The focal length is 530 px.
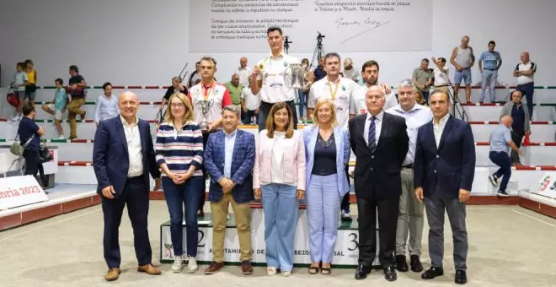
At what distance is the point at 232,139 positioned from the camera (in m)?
4.66

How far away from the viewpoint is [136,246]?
181 inches

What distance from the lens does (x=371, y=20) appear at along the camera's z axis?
1390cm

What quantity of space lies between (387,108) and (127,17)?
11335mm

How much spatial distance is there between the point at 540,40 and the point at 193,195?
12480mm

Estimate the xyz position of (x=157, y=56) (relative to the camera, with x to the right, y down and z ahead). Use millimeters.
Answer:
(-3380, -2414, 14789)

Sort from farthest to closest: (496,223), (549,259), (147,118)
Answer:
(147,118), (496,223), (549,259)

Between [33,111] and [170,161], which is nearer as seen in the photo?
[170,161]

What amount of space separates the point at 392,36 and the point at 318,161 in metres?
10.1

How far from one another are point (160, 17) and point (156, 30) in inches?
15.3

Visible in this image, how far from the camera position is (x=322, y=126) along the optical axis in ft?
15.2

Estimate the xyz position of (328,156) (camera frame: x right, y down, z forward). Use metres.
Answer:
(0.43, 0.11, 4.57)

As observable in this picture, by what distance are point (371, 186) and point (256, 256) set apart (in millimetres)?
1314

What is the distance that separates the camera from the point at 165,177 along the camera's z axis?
4.59 meters

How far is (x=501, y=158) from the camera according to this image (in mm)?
8836

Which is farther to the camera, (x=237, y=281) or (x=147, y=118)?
(x=147, y=118)

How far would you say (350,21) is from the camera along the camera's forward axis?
45.8 ft

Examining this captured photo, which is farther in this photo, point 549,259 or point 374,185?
point 549,259

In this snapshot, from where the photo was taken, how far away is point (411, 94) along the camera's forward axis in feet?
15.5

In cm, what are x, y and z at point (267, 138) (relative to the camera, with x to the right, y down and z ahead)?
(-9, -5, 463)

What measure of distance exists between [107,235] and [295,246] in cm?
167

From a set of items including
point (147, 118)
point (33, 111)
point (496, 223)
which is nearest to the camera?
point (496, 223)

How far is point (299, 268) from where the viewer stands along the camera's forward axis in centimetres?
489
